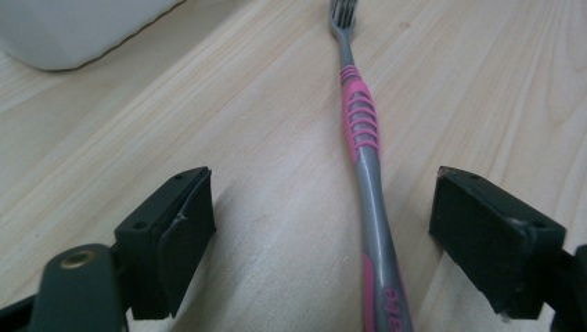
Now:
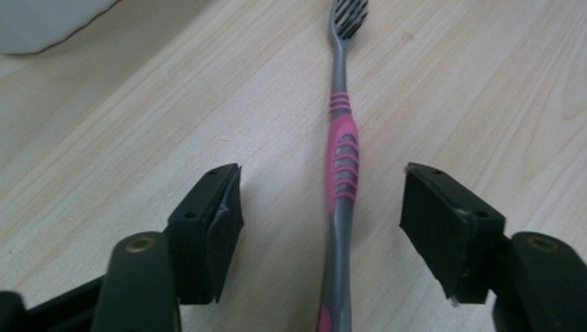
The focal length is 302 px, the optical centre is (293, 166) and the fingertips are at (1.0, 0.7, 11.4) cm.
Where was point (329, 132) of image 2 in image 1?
[341, 100]
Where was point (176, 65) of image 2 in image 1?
[197, 66]
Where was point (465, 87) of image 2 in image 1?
[470, 56]
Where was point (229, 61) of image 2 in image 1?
[244, 59]
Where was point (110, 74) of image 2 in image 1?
[138, 78]
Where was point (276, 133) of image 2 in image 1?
[288, 115]
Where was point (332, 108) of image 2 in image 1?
[343, 79]
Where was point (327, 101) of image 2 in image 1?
[337, 81]
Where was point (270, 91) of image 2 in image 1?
[283, 78]
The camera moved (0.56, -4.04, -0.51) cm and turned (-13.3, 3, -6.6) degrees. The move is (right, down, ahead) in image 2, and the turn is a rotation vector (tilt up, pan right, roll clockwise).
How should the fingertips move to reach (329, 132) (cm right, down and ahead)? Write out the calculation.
Match in image 1: (341, 100)
Lens distortion: small
With the camera's turn undone = (341, 100) rotated by (13.3, -3, 6.6) degrees = (340, 28)
Disparity in y = 28 − 132 = -104 px
Pixels from centre = 28 − 166 = -138 px
Depth = (focal length × move down − pixels from centre × move ahead) ÷ disparity = (302 × (-4.04) − (-138) × (-0.51)) ÷ (-104) = (-1220.08 − 70.38) ÷ (-104) = -1290.46 ÷ (-104) = 12.4 cm
Right of the camera = (x − centre x) × depth ÷ focal length = (329 − 293) × 12.4 ÷ 302 = 1.5 cm
Down from the camera = (y − centre y) × depth ÷ focal length = (132 − 166) × 12.4 ÷ 302 = -1.4 cm
From the fingertips = (right, down, depth) − fingertips = (1.5, -1.4, 12.4) − (1.0, 0.7, 11.4) = (0.5, -2.1, 1.0) cm
Would the fingertips close on that exact spot? no
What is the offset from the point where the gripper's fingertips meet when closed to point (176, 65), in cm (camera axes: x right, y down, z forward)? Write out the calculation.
Match in image 1: (197, 66)
Lens distortion: small
With the camera's turn undone = (197, 66) rotated by (13.3, -3, 6.6) degrees = (185, -36)
Disparity in y = -36 − 65 = -101 px
Pixels from centre = -36 − 166 = -202 px
Depth = (focal length × move down − pixels from centre × move ahead) ÷ disparity = (302 × (-4.04) − (-202) × (-0.51)) ÷ (-101) = (-1220.08 − 103.02) ÷ (-101) = -1323.1 ÷ (-101) = 13.1 cm
Right of the camera = (x − centre x) × depth ÷ focal length = (176 − 293) × 13.1 ÷ 302 = -5.1 cm
Down from the camera = (y − centre y) × depth ÷ focal length = (65 − 166) × 13.1 ÷ 302 = -4.4 cm
From the fingertips = (right, down, depth) − fingertips = (-5.1, -4.4, 13.1) − (1.0, 0.7, 11.4) = (-6.1, -5.1, 1.7) cm
Would the fingertips close on that exact spot? no
